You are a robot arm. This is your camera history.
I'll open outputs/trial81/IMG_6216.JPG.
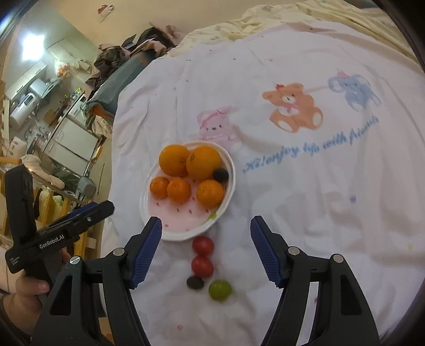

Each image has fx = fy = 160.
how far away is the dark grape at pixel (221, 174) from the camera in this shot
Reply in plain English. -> From the lens, the dark grape at pixel (221, 174) is about 25.8 cm away.
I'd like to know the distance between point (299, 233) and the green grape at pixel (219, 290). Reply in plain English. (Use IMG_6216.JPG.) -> Measured in 3D, the distance from point (299, 233) to the green grape at pixel (219, 290) is 12.9 cm.
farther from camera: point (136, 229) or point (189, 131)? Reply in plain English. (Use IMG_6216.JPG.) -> Depth comparison of point (136, 229) and point (189, 131): the farther is point (189, 131).
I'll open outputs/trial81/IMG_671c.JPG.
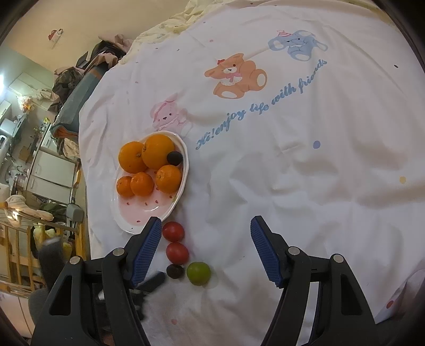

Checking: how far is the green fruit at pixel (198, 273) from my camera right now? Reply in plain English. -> From where the picture was taken, the green fruit at pixel (198, 273) is about 17.6 cm away.
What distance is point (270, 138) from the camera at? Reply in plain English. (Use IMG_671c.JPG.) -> Relative to the camera, point (270, 138) sits at a depth of 20.1 cm.
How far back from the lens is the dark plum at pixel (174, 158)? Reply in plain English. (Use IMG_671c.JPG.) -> Looking through the camera, the dark plum at pixel (174, 158) is about 25.3 cm away.
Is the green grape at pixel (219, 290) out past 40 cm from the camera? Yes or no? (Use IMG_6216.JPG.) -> no
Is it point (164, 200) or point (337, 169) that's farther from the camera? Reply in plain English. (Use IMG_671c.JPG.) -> Between point (164, 200) and point (337, 169), the object deeper in the scene is point (164, 200).
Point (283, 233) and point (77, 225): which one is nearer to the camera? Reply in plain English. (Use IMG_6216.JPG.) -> Weighing point (283, 233) against point (77, 225) for camera distance, the nearer is point (77, 225).
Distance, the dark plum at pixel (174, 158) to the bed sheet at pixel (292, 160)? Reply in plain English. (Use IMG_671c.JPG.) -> Measured in 3D, the distance from the dark plum at pixel (174, 158) to the bed sheet at pixel (292, 160) is 17.1 cm.
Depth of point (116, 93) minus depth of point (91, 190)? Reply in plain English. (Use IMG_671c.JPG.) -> Relative to point (91, 190), point (116, 93) is further back by 17.5 cm.
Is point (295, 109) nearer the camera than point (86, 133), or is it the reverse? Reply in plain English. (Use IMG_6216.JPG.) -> Comparing point (295, 109) and point (86, 133), the smaller distance from the camera belongs to point (295, 109).
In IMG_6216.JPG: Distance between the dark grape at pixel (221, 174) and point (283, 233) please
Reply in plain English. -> Between the dark grape at pixel (221, 174) and point (283, 233), the distance is 13.0 cm.
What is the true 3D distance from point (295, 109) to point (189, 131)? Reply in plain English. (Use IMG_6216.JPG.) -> From point (295, 109) to point (189, 131) it is 23.8 cm.
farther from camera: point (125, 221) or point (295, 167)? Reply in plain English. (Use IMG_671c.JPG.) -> Seen from the camera, of point (125, 221) and point (295, 167) the further one is point (125, 221).
